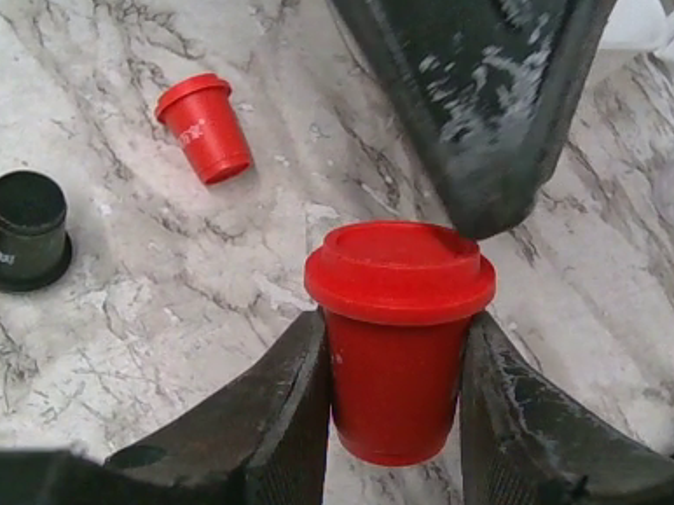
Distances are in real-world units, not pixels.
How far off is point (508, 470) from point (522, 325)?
0.308m

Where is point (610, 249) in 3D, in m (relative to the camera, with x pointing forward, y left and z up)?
(0.424, -0.175, 0.002)

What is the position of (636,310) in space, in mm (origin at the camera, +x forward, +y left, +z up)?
(409, -186, -36)

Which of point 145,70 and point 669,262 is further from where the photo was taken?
point 669,262

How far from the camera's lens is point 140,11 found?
35.6 centimetres

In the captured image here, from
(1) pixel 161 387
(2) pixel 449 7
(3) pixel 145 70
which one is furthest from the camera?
(3) pixel 145 70

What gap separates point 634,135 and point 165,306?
0.372 meters

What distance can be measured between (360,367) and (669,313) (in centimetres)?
36.1

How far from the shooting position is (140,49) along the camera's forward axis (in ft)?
1.132

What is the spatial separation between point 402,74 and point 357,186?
251 mm

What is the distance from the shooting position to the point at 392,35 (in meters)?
0.110

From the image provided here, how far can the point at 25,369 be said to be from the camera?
262mm

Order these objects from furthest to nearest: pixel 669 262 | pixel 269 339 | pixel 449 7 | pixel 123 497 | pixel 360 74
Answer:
pixel 669 262 → pixel 360 74 → pixel 269 339 → pixel 449 7 → pixel 123 497

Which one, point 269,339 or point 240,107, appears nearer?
point 269,339

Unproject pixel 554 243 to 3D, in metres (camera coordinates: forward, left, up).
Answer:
(0.406, -0.132, 0.005)

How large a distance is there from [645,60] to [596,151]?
142mm

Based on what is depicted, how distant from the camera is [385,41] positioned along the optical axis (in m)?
0.110

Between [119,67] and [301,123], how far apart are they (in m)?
0.092

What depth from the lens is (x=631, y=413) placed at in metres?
0.371

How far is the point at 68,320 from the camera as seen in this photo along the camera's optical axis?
0.275 meters

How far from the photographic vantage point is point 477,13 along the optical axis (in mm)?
105

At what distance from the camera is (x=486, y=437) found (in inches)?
3.23

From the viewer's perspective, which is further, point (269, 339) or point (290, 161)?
point (290, 161)
